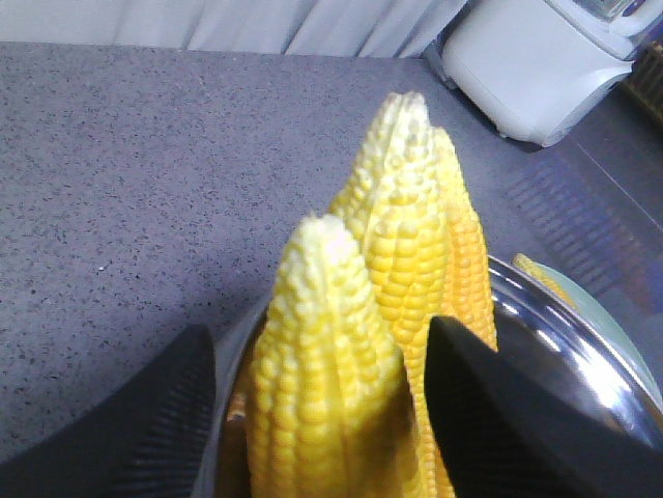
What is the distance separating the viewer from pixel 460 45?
0.709m

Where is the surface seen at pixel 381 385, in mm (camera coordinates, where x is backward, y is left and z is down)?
(-114, -14, 35)

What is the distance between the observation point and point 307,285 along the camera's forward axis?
106 millimetres

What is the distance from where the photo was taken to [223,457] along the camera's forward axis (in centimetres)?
13.2

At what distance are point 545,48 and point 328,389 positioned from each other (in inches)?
25.64

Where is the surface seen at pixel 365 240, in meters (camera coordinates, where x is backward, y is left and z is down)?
(-0.145, -0.013, 0.003)

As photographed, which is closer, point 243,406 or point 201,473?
point 201,473

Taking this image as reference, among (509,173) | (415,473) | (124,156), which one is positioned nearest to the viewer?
(415,473)

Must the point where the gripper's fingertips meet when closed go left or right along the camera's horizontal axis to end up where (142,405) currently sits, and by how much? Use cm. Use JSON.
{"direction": "left", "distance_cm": 2.8}

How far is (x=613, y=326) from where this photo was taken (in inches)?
20.11

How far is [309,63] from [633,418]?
1.544 feet

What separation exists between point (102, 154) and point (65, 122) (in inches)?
1.32

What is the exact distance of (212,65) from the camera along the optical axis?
49.1cm

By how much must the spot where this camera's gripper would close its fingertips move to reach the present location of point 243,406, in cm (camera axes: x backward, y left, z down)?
(-1.8, 2.1, 1.8)

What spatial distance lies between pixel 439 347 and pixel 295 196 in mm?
336

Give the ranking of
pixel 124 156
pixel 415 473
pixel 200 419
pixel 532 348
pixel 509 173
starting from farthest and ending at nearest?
pixel 509 173 > pixel 124 156 > pixel 532 348 > pixel 415 473 > pixel 200 419

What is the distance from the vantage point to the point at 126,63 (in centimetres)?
42.8

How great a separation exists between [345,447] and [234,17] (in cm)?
45.4

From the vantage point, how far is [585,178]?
2.648ft

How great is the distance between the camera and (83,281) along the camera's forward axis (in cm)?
29.2

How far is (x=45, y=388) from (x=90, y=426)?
0.206 meters

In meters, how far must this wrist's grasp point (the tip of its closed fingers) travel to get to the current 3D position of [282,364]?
0.012

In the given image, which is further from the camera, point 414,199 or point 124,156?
point 124,156

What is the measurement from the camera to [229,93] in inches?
18.75

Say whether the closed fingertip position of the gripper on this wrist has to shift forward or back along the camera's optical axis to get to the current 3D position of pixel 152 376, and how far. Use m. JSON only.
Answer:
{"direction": "back", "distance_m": 0.029}

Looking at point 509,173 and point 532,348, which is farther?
point 509,173

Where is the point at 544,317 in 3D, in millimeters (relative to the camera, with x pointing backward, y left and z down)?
(-265, -115, 46)
